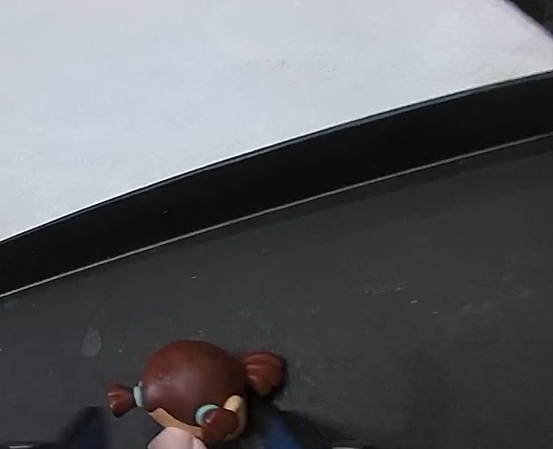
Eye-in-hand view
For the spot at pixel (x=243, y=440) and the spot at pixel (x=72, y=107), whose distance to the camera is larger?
the spot at pixel (x=72, y=107)

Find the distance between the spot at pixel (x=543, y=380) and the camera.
about 0.144 meters

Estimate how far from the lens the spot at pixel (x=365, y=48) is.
about 0.215 meters

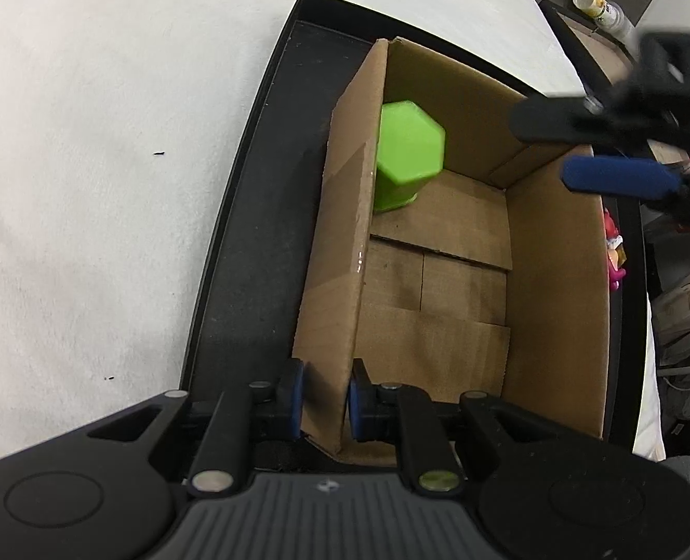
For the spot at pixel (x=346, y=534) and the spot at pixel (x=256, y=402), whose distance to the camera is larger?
the spot at pixel (x=256, y=402)

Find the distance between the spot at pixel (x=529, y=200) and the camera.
about 0.246 meters

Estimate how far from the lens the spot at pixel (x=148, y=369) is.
about 0.186 meters

